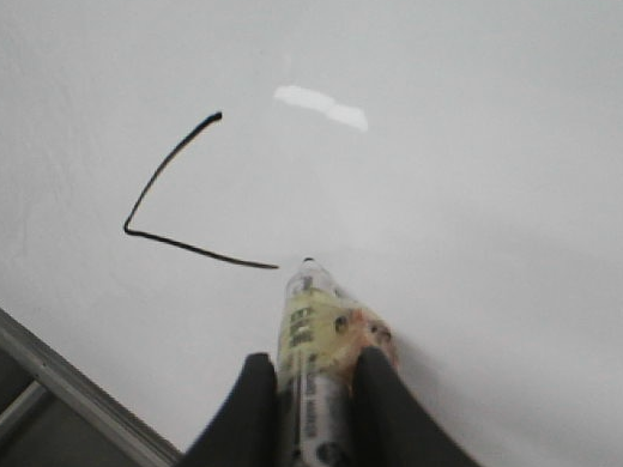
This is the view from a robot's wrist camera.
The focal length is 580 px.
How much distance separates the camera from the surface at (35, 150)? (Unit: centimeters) 29 centimeters
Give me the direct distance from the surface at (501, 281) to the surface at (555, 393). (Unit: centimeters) 3 centimeters
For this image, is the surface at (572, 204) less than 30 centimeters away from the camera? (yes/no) Yes
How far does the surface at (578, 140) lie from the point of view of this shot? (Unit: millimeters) 146 millimeters
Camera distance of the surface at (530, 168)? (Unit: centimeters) 15 centimeters
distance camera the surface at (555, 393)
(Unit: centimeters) 16 centimeters
